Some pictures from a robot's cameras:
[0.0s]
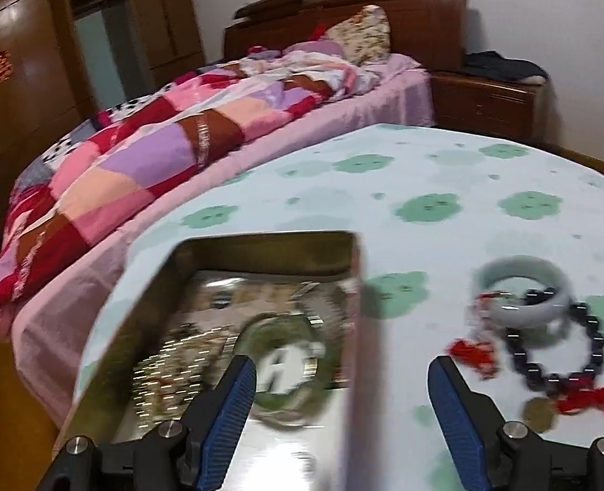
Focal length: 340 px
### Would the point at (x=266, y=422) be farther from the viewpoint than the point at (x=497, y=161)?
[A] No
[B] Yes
A

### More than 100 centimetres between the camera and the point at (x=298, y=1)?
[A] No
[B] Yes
B

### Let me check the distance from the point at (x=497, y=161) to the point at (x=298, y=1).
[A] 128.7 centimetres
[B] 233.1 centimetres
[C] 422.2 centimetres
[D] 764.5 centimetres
B

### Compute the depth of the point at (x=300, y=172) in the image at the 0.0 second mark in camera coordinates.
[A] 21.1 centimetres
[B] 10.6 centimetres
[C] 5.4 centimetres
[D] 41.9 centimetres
D

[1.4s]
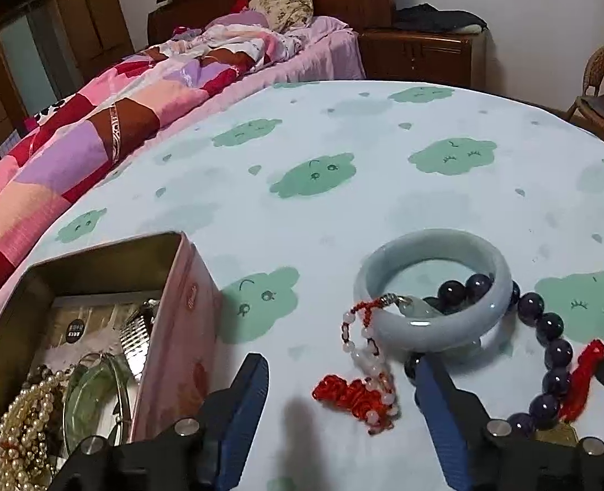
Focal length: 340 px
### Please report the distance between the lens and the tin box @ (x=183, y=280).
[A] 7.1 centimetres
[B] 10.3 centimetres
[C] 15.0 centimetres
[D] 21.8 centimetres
C

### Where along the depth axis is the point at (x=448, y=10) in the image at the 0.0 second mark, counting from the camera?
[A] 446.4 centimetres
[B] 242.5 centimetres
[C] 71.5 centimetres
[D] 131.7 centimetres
D

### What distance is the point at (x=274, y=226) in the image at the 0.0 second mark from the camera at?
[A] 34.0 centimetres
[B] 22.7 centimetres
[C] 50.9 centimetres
A

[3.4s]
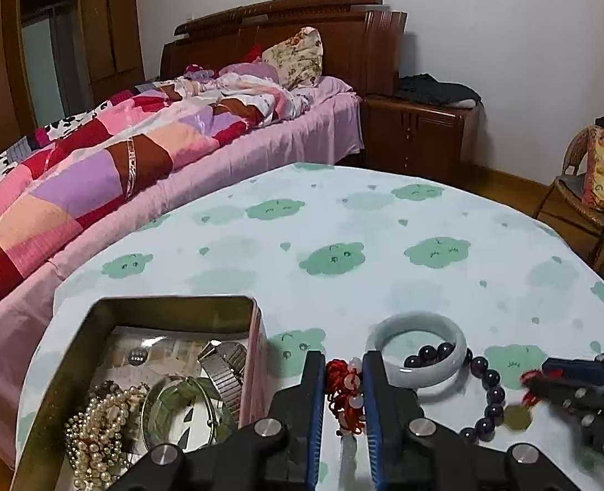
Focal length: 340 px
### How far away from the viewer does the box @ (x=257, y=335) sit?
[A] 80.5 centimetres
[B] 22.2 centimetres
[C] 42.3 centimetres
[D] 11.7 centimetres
B

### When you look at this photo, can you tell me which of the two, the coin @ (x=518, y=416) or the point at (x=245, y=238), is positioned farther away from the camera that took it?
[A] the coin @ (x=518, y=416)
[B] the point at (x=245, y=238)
B

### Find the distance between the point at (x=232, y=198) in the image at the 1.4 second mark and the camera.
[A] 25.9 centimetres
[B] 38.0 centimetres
A

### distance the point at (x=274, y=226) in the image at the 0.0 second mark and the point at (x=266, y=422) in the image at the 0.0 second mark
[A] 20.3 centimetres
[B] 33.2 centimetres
A

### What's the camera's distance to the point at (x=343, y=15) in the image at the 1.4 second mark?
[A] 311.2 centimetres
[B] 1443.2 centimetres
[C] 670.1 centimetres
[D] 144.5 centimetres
D

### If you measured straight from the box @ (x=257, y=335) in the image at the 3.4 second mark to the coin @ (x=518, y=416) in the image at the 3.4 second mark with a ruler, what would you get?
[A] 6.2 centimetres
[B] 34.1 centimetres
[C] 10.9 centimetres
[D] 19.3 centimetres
D

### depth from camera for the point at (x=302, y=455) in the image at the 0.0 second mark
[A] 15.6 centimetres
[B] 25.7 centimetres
A

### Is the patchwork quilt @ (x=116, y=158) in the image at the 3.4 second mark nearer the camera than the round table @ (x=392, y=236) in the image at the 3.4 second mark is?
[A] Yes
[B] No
B

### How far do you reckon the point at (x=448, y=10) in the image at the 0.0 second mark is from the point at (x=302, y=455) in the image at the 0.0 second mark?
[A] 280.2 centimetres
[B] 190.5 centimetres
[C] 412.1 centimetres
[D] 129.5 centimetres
B

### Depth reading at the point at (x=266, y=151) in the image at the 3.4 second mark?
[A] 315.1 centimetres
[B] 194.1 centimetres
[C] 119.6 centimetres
C

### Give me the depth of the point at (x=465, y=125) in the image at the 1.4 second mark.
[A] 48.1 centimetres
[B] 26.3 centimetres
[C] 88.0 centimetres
B

